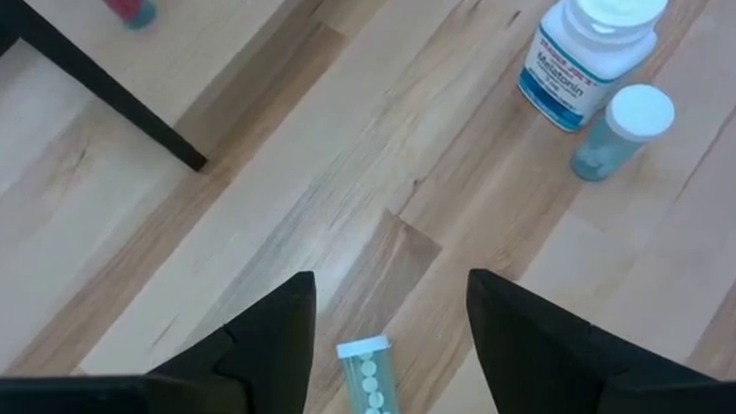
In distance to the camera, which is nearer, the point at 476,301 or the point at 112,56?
the point at 476,301

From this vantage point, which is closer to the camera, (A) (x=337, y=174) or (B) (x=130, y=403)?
(B) (x=130, y=403)

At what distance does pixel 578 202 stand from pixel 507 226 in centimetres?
4.3

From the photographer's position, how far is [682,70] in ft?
0.900

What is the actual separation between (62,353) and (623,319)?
0.321 m

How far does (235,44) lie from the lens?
0.256 metres

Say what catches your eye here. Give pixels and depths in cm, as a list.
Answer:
- white bottle [592, 33]: 20.1 cm
- pale green bottle [370, 399]: 21.6 cm

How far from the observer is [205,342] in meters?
0.068

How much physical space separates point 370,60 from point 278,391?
0.261 meters

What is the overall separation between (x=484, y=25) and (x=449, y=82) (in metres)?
0.049

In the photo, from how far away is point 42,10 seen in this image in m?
0.280

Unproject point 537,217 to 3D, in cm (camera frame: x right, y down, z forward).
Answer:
(9.6, 0.6, 25.5)

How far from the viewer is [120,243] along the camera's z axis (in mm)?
274

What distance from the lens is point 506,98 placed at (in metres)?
0.280

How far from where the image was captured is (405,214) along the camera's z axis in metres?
0.262

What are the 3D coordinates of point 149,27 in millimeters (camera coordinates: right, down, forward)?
(-135, -110, 266)

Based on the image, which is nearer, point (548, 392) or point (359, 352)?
point (548, 392)

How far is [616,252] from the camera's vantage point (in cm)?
24.5
